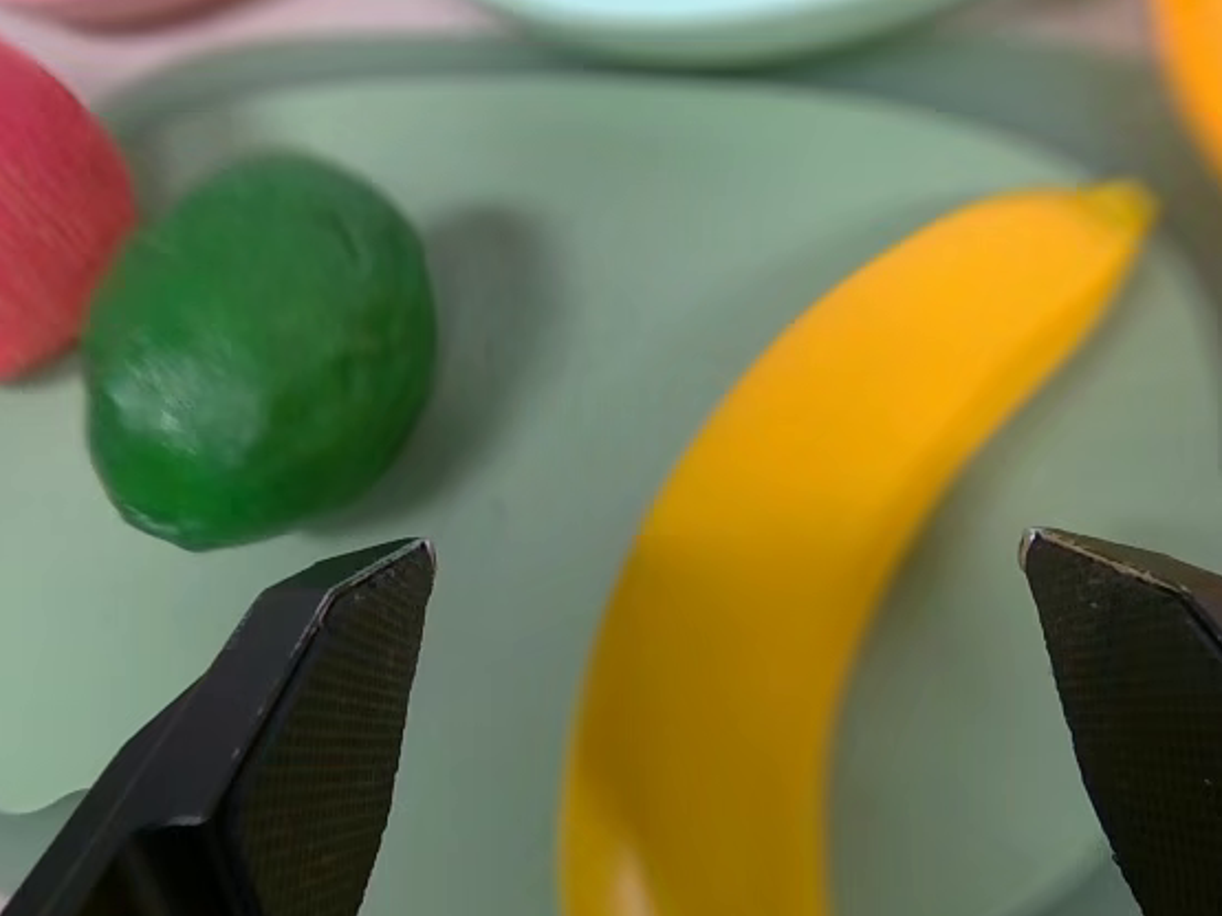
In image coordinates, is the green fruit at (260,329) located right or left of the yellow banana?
left
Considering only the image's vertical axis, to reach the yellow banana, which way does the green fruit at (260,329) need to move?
down
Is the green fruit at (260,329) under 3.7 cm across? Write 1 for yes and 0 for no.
0
